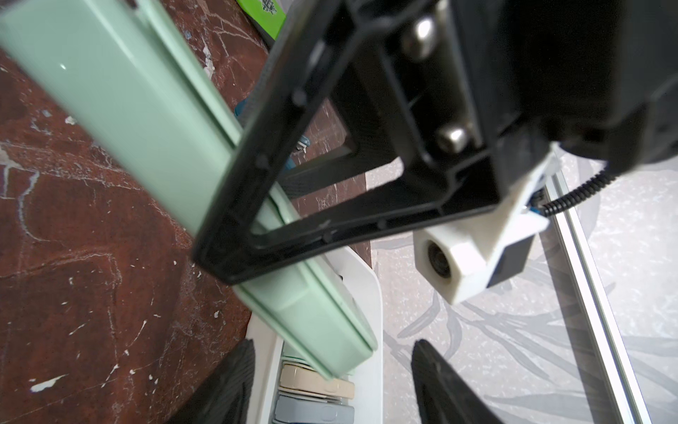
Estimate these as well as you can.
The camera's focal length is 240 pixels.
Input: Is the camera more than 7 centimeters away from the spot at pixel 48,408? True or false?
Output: true
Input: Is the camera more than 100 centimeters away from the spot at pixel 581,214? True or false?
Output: false
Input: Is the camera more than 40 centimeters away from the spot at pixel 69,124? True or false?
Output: false
